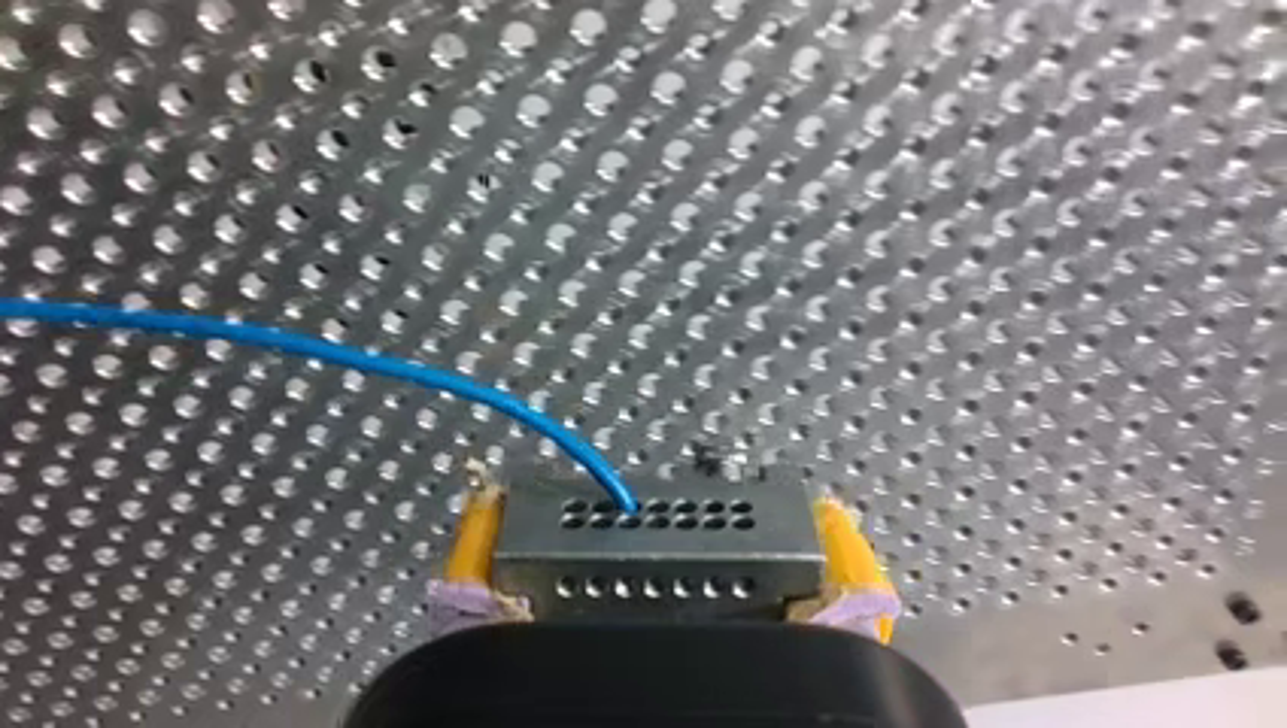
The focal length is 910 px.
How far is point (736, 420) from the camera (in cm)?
33.0
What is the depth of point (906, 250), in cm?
29.6
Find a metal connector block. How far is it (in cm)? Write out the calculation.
Pixel: (711, 553)
Endpoints: (499, 547), (818, 547)
Span in pixels = 818 - 499 = 319 px
Real span ≈ 4.0 cm
Distance from the camera = focal length × real span / span in pixels = 910 × 4.0 / 319 = 11.4 cm
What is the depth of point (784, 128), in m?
0.27
